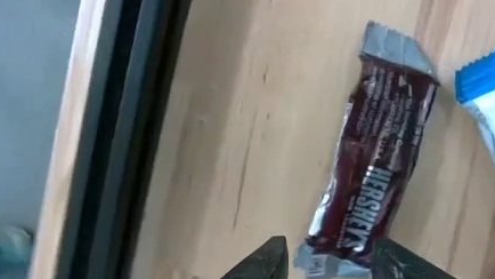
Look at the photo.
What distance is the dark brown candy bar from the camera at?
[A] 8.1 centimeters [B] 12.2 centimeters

[B]

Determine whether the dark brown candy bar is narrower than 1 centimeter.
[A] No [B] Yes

[A]

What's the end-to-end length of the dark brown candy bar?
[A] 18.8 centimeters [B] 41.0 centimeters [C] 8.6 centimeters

[C]

